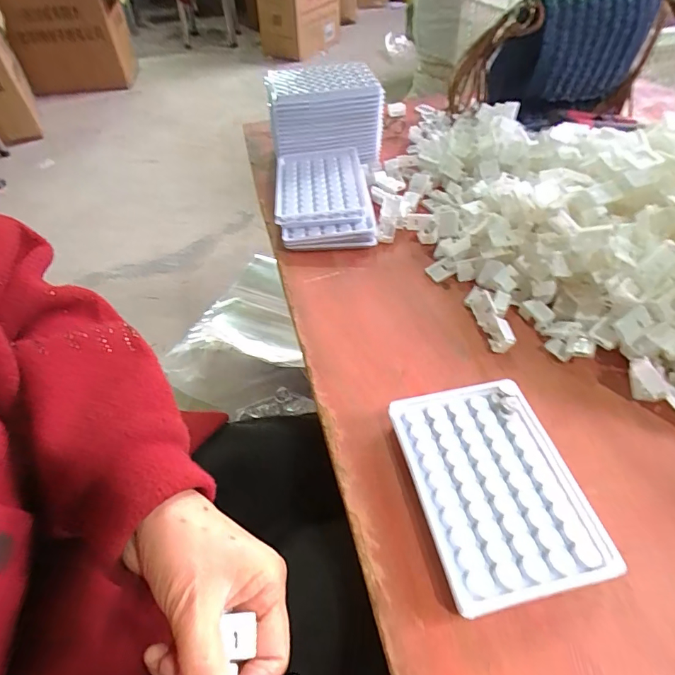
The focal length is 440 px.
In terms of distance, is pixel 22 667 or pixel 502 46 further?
pixel 502 46

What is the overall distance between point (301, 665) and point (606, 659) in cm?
24.2

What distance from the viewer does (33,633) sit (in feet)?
0.944

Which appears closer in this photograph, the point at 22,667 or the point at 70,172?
the point at 22,667

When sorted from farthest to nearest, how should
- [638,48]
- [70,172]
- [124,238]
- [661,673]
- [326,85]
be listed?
[70,172]
[124,238]
[638,48]
[326,85]
[661,673]

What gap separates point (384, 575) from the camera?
0.246m

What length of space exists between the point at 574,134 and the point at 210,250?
0.981m

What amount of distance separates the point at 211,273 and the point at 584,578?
1126 mm

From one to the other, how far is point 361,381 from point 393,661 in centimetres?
17.5

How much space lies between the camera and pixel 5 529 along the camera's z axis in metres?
0.231

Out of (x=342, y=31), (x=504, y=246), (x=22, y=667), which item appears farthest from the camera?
(x=342, y=31)

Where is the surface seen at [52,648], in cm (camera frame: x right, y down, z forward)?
(-18.6, 20.3, 28.4)

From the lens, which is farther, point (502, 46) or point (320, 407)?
point (502, 46)

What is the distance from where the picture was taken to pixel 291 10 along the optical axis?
180.4 cm

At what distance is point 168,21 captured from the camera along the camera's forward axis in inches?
85.86

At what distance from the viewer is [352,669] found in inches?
14.68

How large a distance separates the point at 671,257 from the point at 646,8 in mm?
397

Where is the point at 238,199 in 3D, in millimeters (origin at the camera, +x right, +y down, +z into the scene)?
(-313, -436, 1378)

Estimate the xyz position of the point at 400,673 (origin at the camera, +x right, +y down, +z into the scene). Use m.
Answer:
(0.032, 0.168, 0.218)

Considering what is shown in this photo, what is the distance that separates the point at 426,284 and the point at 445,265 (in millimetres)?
27

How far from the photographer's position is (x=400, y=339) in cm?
36.3

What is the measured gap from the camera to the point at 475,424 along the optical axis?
295 millimetres

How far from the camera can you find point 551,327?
36.1 cm
